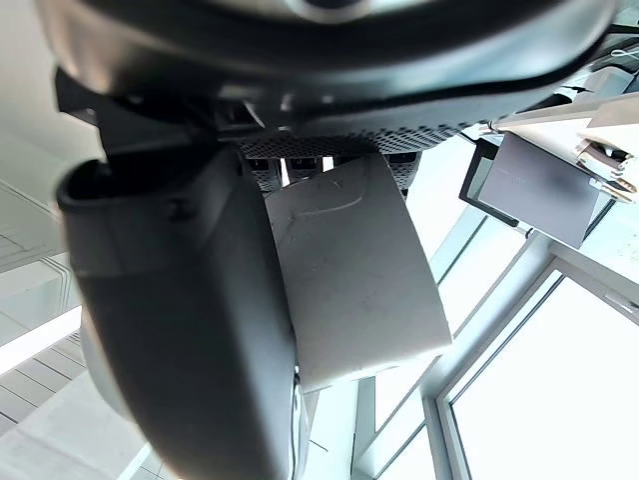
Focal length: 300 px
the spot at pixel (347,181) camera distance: 101 mm
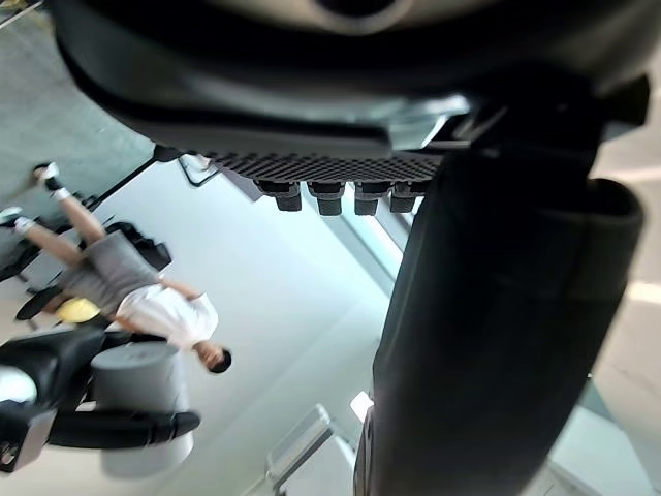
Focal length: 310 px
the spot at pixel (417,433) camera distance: 61 mm
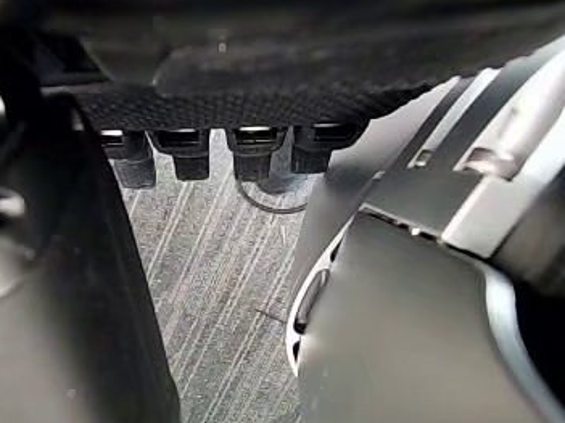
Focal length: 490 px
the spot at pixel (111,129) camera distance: 93 mm
